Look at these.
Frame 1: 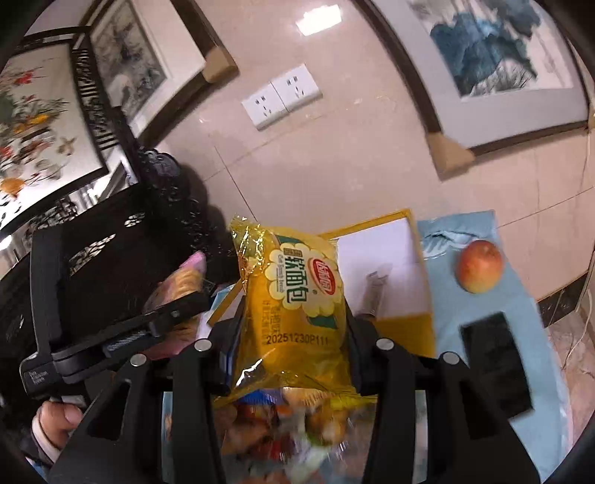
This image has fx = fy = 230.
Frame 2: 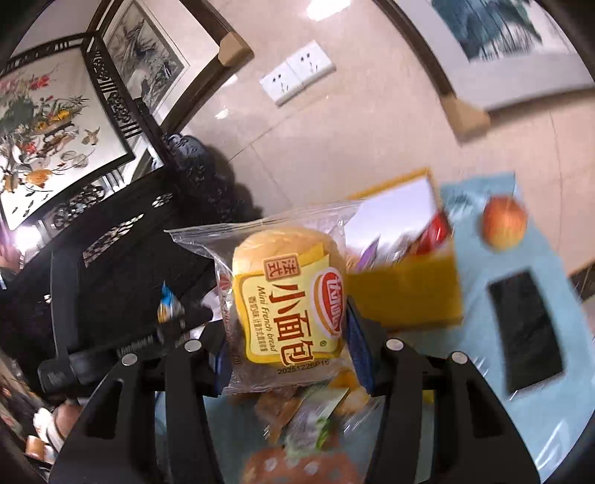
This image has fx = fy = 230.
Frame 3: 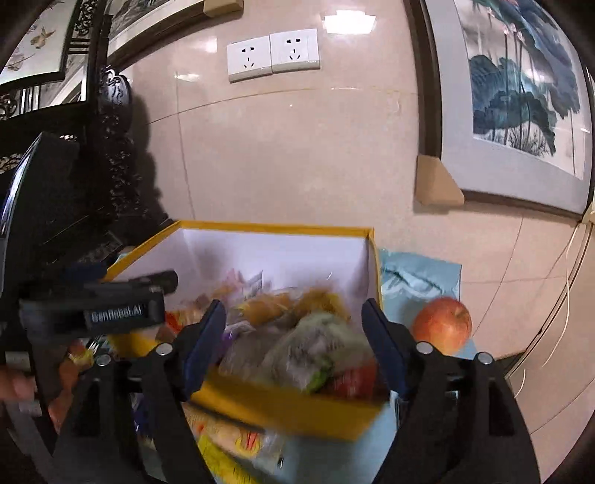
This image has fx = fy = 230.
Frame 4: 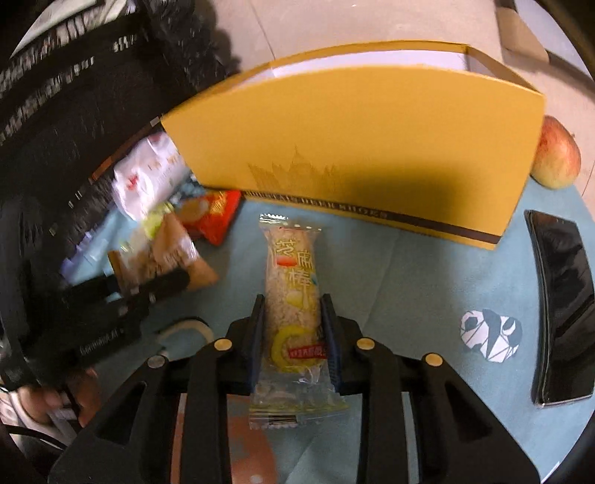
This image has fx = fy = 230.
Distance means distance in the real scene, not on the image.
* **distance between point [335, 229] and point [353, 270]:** 1.7 inches
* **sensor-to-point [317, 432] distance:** 3.9 inches
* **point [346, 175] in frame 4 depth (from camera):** 6.0 inches
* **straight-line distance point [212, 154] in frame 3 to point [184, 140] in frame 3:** 3.2 inches
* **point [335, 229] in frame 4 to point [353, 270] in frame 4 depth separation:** 1.1 inches
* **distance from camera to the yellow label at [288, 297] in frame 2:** 3.3 inches
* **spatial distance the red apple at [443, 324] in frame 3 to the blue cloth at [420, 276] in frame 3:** 6.7 inches
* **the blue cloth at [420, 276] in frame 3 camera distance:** 13.9 inches
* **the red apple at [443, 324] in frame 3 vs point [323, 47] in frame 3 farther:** point [323, 47] in frame 3
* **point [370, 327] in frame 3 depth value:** 4.0 inches
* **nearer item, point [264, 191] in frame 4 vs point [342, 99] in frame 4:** point [342, 99] in frame 4
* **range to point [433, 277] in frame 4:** 5.4 inches
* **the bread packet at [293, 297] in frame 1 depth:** 4.0 inches
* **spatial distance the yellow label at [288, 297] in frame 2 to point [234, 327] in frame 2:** 1.1 inches
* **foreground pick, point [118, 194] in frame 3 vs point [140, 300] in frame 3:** point [140, 300] in frame 3
